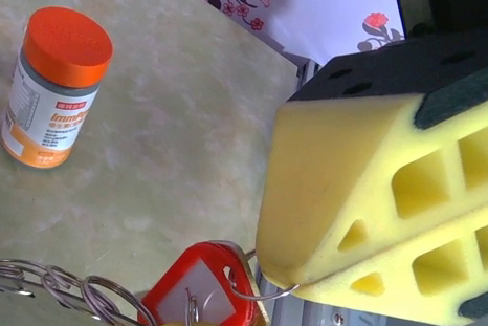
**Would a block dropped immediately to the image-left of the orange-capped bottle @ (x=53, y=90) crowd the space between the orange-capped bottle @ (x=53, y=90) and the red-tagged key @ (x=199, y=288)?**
no

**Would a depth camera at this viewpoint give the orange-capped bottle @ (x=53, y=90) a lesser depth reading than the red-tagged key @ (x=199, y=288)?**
no

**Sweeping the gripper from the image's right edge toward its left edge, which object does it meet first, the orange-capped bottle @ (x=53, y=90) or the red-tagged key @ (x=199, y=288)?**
the red-tagged key

